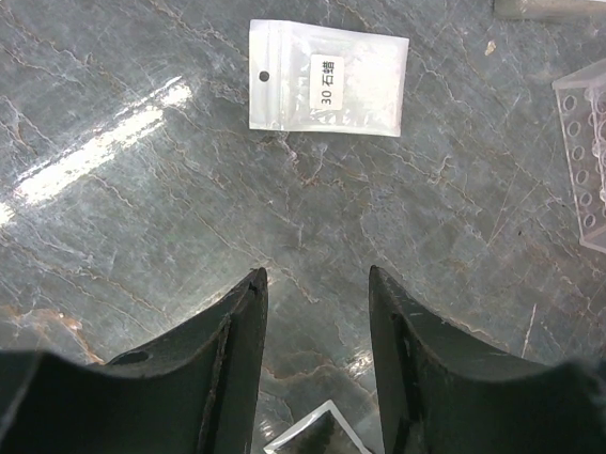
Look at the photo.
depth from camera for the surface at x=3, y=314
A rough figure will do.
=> Maybe 239 mm.
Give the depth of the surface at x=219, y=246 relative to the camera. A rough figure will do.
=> 257 mm.
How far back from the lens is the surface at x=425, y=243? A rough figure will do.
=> 290 mm from the camera.
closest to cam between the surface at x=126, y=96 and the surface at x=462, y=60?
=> The surface at x=126, y=96, I think.
